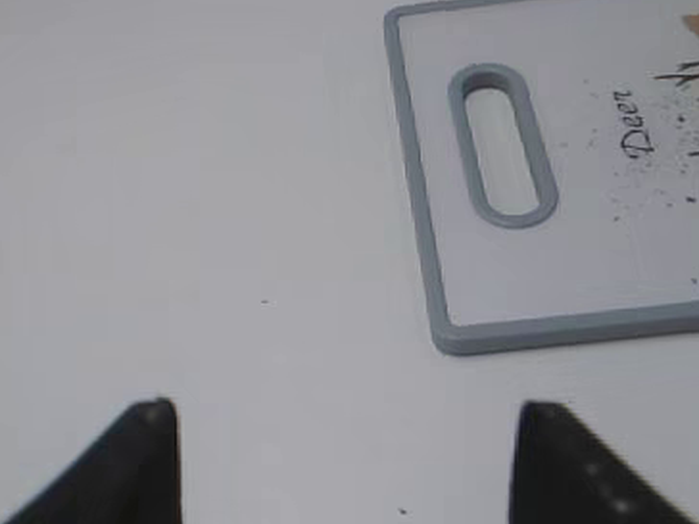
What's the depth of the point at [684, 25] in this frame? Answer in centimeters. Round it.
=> 50 cm.
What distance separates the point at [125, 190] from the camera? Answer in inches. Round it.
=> 19 in.
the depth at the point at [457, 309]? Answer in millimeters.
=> 408 mm.
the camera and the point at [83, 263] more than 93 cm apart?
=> No.
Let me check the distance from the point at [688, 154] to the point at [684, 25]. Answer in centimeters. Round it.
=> 9 cm.
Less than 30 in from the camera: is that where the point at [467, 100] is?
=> Yes.
